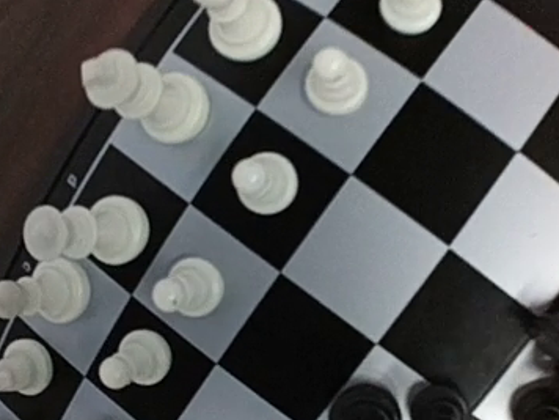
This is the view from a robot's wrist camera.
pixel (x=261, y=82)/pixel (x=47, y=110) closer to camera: pixel (x=261, y=82)
